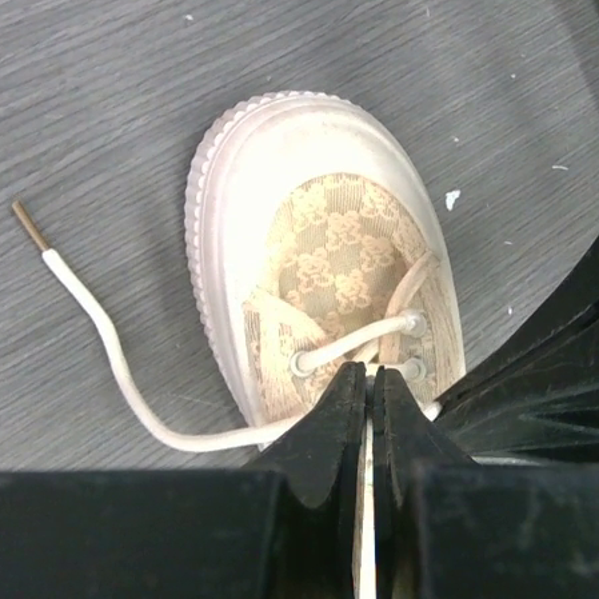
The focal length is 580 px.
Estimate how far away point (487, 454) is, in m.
0.184
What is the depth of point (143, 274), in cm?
21.7
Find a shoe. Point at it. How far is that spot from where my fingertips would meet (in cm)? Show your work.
Where the fingertips would meet: pixel (366, 375), depth ≈ 14.9 cm
Shoe: pixel (323, 283), depth ≈ 21.1 cm
Ahead = object depth - fingertip depth = 21.1 - 14.9 = 6.2 cm
Right of the fingertips ≈ -1.7 cm
Down from the fingertips ≈ -2.6 cm
Straight-line distance = sqrt(ahead^2 + right^2 + down^2) = sqrt(6.2^2 + (-1.7)^2 + (-2.6)^2) = 6.9 cm
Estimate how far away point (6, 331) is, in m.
0.201
